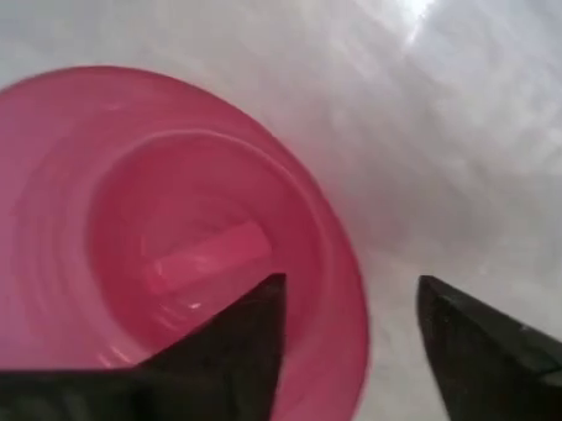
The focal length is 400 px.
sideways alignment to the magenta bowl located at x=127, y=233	left: 0.082 meters
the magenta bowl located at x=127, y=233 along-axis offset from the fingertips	0.045 meters
